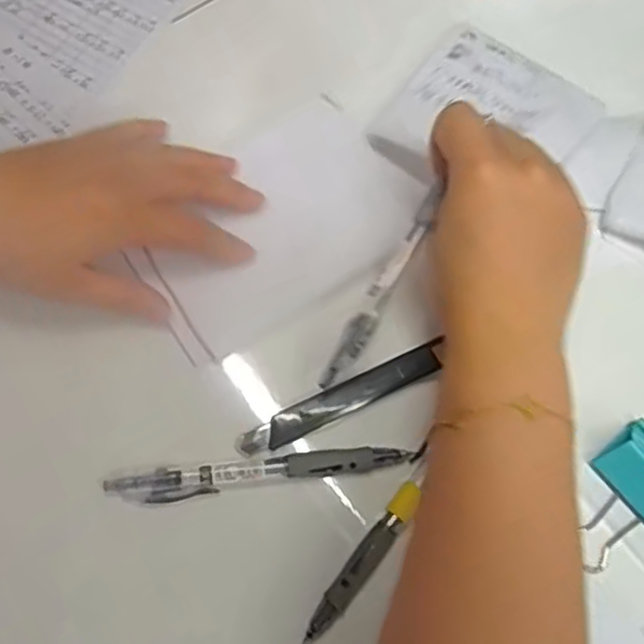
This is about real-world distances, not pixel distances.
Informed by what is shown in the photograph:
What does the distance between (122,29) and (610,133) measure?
0.932 feet

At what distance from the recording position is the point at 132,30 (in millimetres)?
409

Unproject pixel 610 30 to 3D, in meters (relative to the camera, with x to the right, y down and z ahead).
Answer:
(0.174, -0.177, 0.440)

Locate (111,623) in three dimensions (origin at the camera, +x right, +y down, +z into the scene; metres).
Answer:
(-0.097, 0.138, 0.330)

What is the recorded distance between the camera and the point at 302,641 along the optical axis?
322 mm

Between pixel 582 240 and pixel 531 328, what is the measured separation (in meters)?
0.051

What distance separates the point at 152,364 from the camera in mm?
352

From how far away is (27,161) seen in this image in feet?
1.041

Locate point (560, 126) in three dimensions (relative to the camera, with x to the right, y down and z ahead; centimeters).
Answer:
(12.7, -10.5, 39.0)

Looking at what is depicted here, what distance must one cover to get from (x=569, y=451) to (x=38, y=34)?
36.2cm

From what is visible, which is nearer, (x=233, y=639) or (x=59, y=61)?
(x=233, y=639)

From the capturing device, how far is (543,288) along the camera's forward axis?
0.293 meters

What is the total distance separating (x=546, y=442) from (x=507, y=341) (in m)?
0.041

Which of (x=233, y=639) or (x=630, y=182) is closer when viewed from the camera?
(x=233, y=639)

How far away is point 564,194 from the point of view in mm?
308

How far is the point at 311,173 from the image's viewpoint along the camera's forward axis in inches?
15.21

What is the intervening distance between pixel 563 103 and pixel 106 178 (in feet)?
0.814

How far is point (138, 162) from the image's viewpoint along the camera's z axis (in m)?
0.341

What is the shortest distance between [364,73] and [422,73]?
3.4cm

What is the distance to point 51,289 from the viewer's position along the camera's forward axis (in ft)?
1.065

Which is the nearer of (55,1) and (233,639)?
(233,639)
